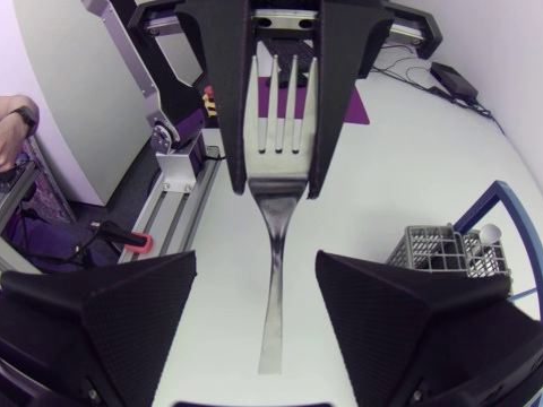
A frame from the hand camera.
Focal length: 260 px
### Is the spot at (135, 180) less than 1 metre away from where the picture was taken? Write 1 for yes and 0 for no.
0

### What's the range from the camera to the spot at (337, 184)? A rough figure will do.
around 45 centimetres

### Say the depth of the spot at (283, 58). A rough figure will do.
around 82 centimetres

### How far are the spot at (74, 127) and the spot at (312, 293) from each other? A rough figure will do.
around 131 centimetres

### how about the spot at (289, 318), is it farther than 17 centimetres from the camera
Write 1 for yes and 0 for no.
1

